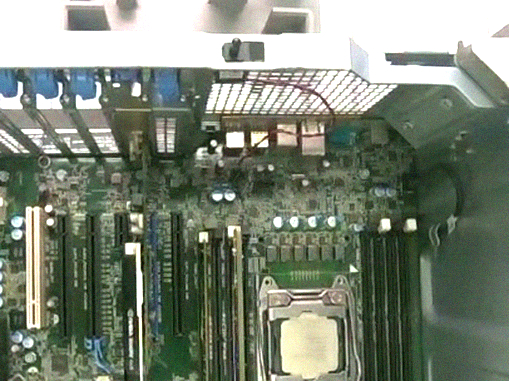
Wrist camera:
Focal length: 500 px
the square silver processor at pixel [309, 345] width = 0.043 m.
